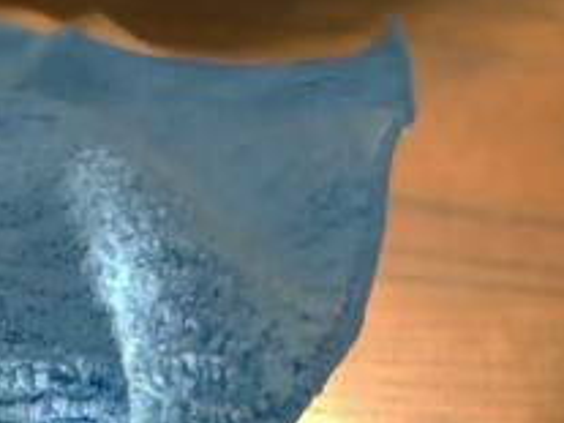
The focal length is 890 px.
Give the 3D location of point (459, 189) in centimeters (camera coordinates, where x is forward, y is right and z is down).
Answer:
(36.9, 7.0, -0.8)

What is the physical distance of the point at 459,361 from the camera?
1.234 feet

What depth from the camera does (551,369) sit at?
1.216 feet

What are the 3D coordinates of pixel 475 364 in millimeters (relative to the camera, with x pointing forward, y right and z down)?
(375, 80, 64)

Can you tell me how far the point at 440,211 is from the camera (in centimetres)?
37.1

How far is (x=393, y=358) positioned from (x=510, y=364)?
0.047m

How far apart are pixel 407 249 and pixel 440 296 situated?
0.024m

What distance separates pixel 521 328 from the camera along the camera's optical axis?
1.216 feet

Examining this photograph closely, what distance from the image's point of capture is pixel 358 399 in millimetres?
385

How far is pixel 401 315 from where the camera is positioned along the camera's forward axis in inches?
14.88

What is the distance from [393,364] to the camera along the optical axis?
38.1 cm

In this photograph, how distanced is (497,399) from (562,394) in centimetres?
2.6

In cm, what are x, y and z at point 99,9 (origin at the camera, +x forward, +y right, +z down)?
(38.4, -8.0, -8.7)

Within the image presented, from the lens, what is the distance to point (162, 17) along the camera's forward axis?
1.247ft

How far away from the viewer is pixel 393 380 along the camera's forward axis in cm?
38.2
